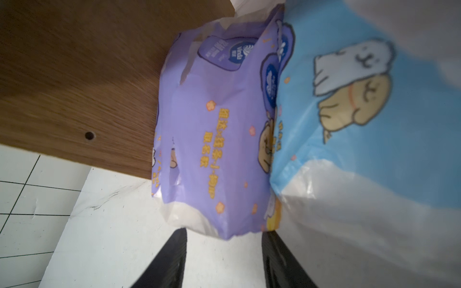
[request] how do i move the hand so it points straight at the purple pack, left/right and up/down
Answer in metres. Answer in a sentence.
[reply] The planar move that aligns the end effector with the purple pack is 0.019 m to the left and 0.049 m up.
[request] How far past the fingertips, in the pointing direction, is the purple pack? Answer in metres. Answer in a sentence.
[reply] Depth-wise, along the approach, the purple pack lies in front of the fingers by 0.020 m.
